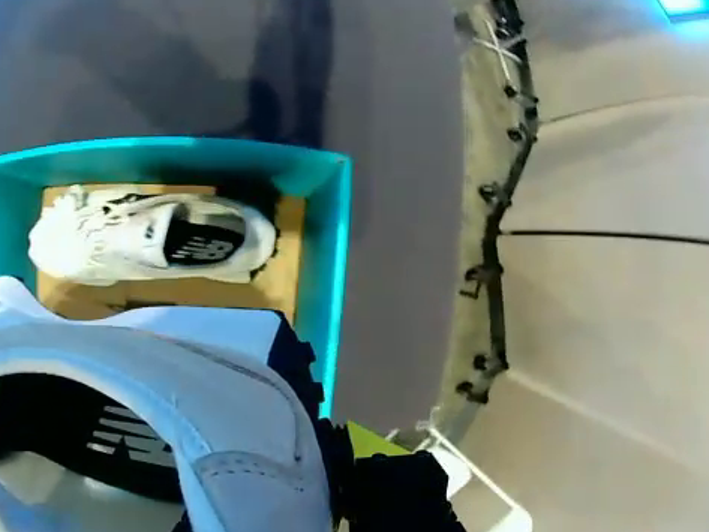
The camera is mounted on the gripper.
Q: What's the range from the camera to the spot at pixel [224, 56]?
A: Approx. 33.5 centimeters.
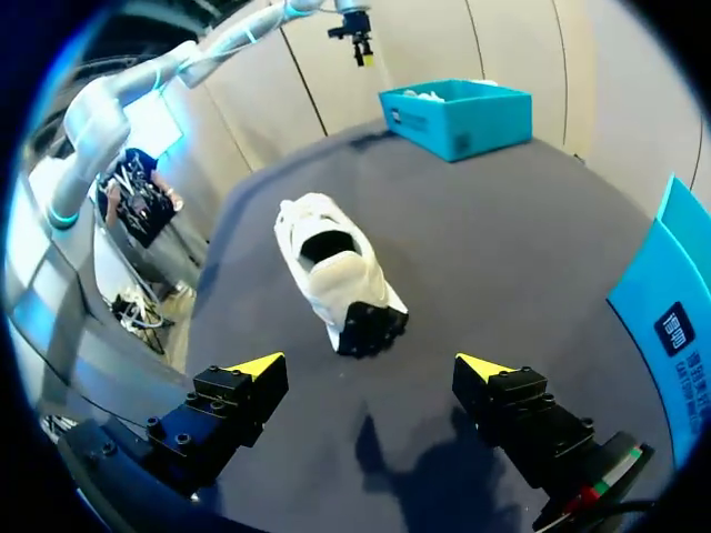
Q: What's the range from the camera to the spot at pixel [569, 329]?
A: Approx. 19.1 centimeters.
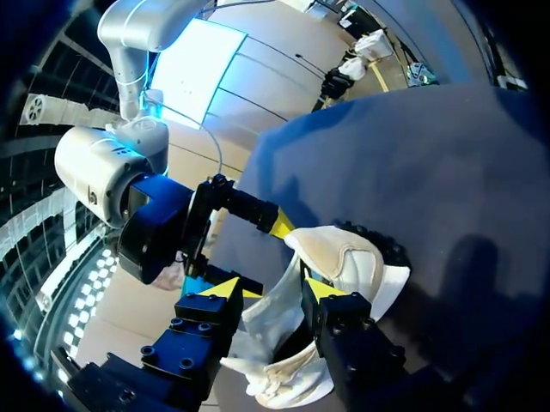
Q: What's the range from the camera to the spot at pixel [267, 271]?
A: Approx. 38.6 centimeters.
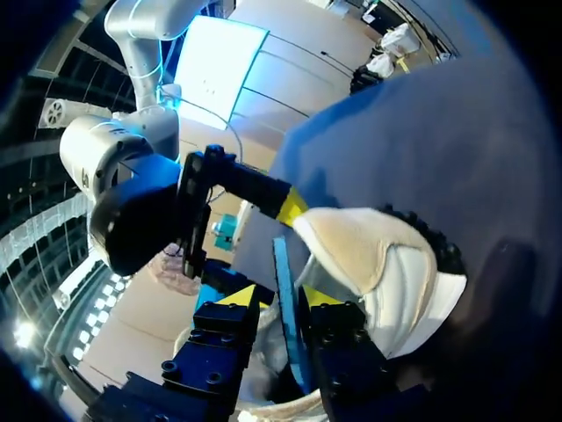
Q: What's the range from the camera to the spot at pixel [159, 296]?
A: Approx. 182.8 centimeters.
